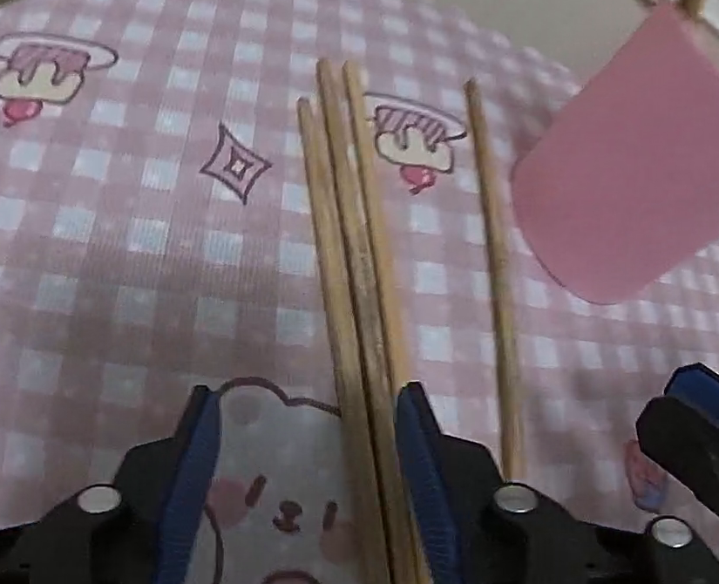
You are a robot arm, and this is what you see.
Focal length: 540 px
From the camera, how far is the spot at pixel column 410, row 564? Report lengths in inches.
5.6 inches.
Distance from the spot at pixel column 607, row 427 to the spot at pixel column 398, row 294? Report lengths in inches.
3.9 inches.
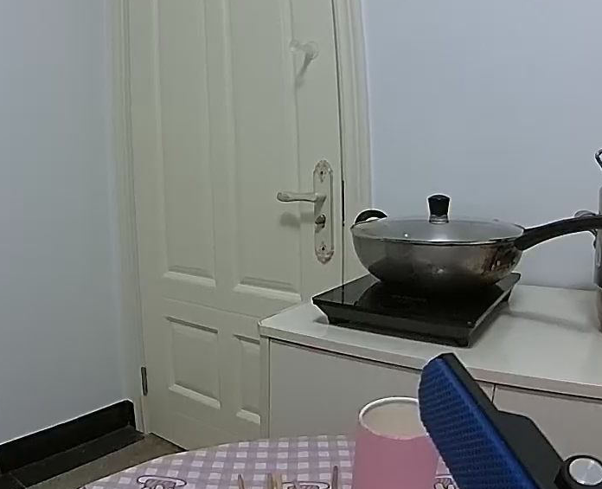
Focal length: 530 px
From the camera, how far is the spot at pixel column 172, row 350? Report lengths in inches.
70.5 inches.
Distance from the spot at pixel column 312, row 67 to the spot at pixel column 434, row 287? Report lengths in inches.
28.3 inches.
